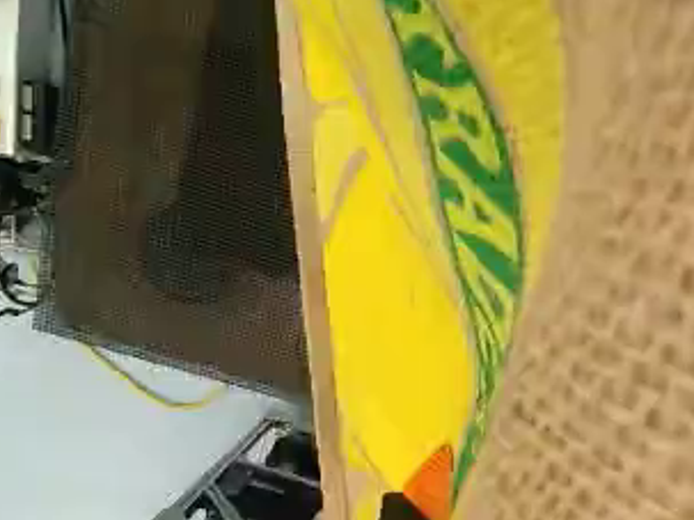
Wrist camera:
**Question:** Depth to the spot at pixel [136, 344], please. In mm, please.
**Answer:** 570 millimetres

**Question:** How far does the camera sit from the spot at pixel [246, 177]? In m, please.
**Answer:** 0.552 metres

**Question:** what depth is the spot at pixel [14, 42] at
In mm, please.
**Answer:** 700 millimetres

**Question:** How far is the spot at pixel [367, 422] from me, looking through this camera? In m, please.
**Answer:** 0.282 metres

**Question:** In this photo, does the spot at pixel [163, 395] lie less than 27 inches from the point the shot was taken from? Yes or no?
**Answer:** No

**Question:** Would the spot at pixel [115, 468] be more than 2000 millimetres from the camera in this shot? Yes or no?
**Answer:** No

